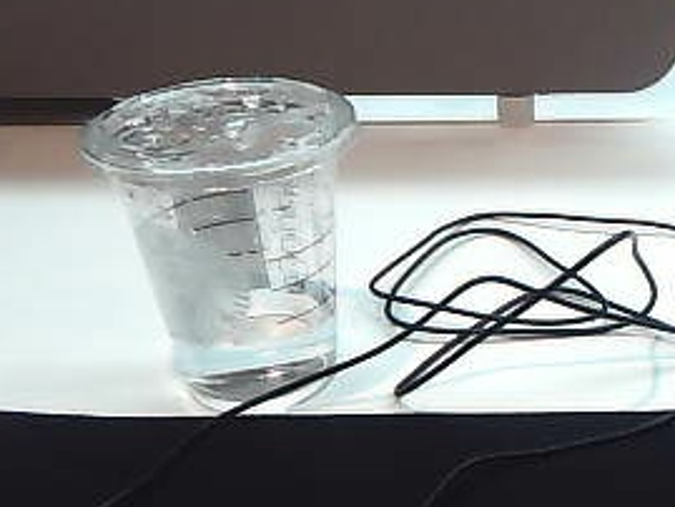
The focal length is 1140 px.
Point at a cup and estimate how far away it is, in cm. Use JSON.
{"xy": [219, 164], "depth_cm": 37.1}
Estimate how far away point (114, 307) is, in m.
0.510
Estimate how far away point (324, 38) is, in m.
0.683
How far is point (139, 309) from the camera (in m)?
0.507
